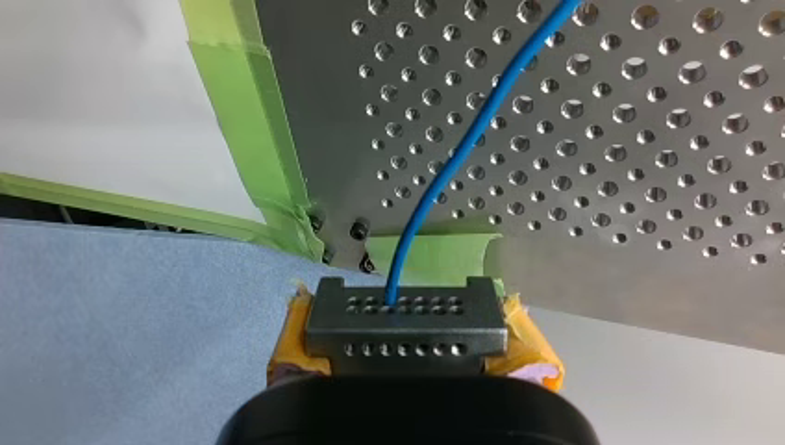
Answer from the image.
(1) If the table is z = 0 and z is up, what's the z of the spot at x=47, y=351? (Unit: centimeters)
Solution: approx. 7.0 cm
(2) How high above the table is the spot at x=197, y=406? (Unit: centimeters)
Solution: approx. 6.0 cm
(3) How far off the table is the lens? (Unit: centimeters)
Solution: approx. 20.8 cm
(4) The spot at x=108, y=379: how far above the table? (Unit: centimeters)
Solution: approx. 6.7 cm
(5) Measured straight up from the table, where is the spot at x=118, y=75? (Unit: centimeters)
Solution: approx. 0.0 cm
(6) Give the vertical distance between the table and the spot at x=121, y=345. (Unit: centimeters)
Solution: approx. 5.1 cm
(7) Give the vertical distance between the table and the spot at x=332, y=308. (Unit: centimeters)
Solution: approx. 15.1 cm
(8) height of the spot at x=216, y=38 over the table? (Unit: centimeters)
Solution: approx. 0.0 cm
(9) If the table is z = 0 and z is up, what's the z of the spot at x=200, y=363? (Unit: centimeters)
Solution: approx. 4.3 cm
